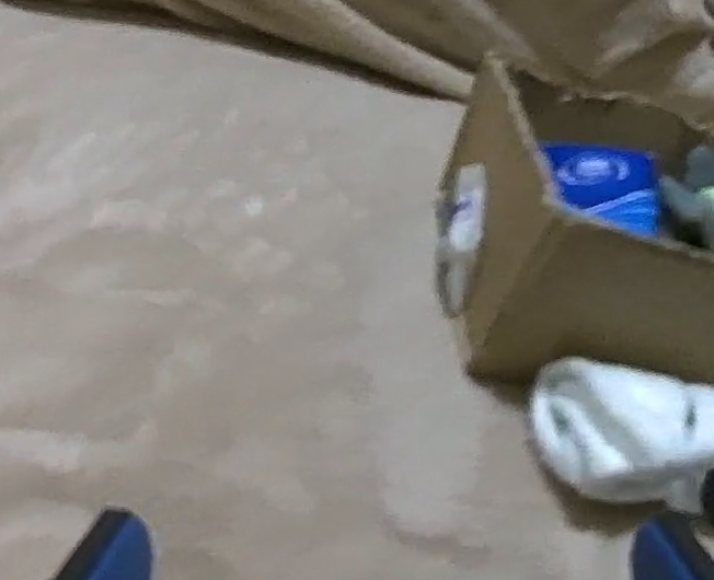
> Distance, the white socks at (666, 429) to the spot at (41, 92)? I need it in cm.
32.5 cm
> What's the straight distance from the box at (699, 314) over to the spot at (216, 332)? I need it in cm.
14.7 cm
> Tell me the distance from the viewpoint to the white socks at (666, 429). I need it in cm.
16.5 cm
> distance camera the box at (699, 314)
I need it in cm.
18.4 cm
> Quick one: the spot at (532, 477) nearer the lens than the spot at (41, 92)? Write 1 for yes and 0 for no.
1
